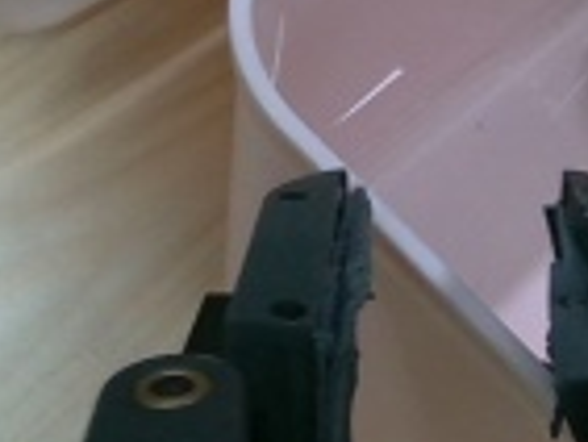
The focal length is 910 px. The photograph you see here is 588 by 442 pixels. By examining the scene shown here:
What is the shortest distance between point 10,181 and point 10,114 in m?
0.019

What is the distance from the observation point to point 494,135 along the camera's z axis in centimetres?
25.6

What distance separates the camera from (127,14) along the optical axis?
260 millimetres

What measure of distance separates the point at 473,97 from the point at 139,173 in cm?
9.7

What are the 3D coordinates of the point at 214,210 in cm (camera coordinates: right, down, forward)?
(-2.0, -0.3, 23.9)

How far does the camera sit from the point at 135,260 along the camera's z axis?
0.231m

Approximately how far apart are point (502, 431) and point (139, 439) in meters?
0.053

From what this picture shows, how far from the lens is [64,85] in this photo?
9.79 inches

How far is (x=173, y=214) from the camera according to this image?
0.237m

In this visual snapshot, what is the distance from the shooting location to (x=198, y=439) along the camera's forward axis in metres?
0.067

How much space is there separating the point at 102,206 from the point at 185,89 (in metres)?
0.041

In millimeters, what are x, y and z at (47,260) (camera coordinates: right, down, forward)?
(-60, 10, 229)

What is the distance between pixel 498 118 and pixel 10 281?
5.46 inches

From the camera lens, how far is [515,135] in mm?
257

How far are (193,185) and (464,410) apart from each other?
0.465 ft

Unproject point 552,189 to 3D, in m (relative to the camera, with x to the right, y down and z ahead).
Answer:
(0.074, -0.009, 0.252)

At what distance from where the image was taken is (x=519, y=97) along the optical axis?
0.860 ft

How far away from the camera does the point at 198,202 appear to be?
0.239m
